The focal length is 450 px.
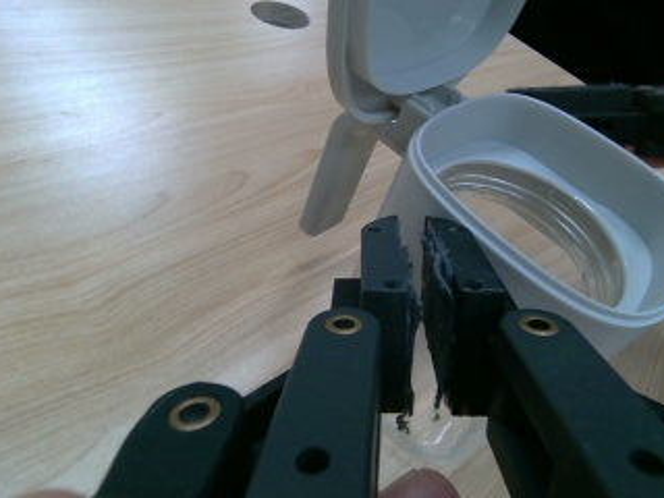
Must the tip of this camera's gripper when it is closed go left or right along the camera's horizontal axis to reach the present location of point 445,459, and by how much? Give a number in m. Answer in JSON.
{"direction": "right", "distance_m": 0.022}

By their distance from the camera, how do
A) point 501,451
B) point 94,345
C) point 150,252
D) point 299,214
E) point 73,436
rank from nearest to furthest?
point 501,451
point 73,436
point 94,345
point 150,252
point 299,214

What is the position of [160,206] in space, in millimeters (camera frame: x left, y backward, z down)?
(78, -212, -20)

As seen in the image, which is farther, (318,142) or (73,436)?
(318,142)

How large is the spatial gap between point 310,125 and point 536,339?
0.236 m

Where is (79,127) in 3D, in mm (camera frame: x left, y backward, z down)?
(127, -235, -61)

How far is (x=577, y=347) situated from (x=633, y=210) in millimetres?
96

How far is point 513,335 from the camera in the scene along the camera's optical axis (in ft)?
0.225

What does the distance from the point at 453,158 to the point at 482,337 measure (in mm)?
87

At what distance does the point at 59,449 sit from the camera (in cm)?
14.2

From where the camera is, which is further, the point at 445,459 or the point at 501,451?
the point at 445,459

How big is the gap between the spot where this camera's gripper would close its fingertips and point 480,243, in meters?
0.022

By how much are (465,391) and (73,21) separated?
1.099 feet

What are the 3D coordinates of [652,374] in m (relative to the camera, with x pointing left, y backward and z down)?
(-0.157, -0.208, 0.062)

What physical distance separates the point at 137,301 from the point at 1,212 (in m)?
0.071

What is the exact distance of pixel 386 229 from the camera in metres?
0.102

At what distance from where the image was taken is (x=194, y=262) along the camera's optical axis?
0.642 ft

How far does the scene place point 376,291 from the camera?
0.079m

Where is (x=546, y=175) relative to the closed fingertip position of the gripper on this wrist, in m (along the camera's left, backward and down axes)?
(-0.056, -0.040, -0.032)

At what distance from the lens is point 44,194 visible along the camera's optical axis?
0.668 feet

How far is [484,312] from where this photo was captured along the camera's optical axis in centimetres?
7.6

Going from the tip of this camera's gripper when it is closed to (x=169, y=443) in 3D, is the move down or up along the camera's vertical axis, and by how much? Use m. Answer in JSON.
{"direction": "down", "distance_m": 0.017}

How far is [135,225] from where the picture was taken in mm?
202

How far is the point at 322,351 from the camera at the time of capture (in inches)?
2.66

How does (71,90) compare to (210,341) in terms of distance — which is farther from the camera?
(71,90)

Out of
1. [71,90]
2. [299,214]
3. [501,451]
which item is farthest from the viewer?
[71,90]

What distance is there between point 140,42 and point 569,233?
0.284m
